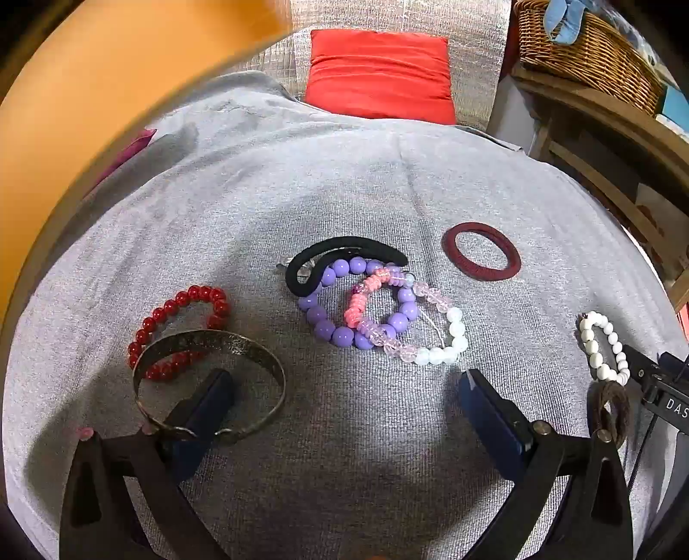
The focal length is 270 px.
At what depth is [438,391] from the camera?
0.330 feet

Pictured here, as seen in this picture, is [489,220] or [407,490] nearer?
[407,490]

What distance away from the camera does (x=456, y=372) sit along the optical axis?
10.6cm

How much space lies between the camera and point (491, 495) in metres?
0.07

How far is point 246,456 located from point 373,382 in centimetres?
6.0

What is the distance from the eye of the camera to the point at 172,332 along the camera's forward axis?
0.12 m

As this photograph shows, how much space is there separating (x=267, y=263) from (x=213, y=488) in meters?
0.12

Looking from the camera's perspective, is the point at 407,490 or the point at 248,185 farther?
the point at 248,185

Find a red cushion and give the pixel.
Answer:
[379, 77]

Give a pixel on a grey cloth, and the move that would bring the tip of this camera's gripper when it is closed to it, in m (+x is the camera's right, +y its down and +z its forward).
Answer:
(344, 194), offset (0.001, -0.115, 0.067)

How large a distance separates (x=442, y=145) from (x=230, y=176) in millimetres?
291

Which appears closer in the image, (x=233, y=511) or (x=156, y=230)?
(x=233, y=511)

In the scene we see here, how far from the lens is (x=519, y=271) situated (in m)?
0.15

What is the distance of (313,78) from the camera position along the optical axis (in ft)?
1.70

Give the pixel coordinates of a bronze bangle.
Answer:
(206, 344)

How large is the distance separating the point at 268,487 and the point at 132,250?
0.648ft

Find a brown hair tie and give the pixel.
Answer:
[609, 405]

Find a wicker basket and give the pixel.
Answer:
(590, 47)

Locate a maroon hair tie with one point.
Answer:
(482,257)

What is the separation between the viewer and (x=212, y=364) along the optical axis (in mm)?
110

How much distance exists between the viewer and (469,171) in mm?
258

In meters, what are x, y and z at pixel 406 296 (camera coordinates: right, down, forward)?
(0.031, 0.000, 0.128)

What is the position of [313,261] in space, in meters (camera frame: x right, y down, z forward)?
(-0.016, -0.018, 0.136)
